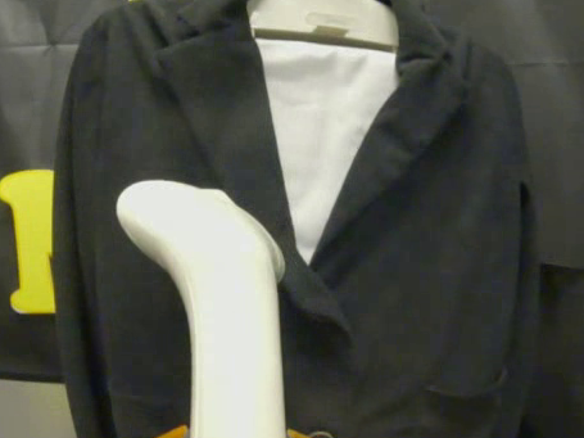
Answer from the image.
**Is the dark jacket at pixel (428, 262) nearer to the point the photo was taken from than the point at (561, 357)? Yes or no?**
Yes

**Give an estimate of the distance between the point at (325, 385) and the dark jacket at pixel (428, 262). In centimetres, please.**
13.3 centimetres

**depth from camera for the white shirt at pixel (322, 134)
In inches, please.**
11.8 inches

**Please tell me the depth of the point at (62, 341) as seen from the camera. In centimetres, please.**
26.5 centimetres

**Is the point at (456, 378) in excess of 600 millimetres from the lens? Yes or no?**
No

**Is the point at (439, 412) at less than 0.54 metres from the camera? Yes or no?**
Yes

